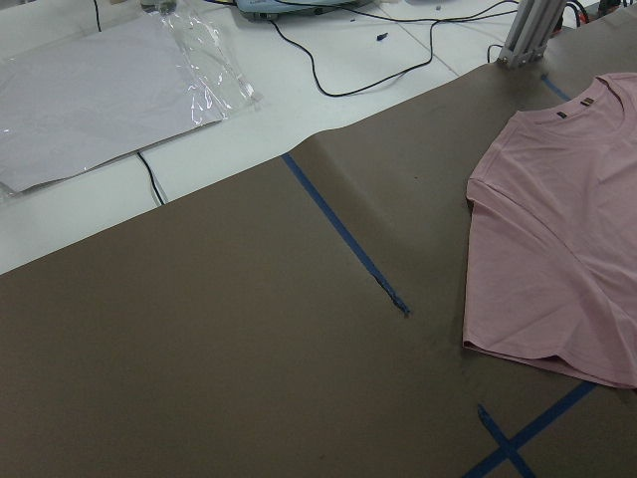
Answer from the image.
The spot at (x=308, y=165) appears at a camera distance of 57.0cm.
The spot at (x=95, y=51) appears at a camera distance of 82.1cm.
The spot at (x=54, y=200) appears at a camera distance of 65.9cm.
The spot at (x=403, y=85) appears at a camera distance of 82.0cm.
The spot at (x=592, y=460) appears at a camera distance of 40.2cm.
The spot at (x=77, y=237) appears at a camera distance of 62.8cm.
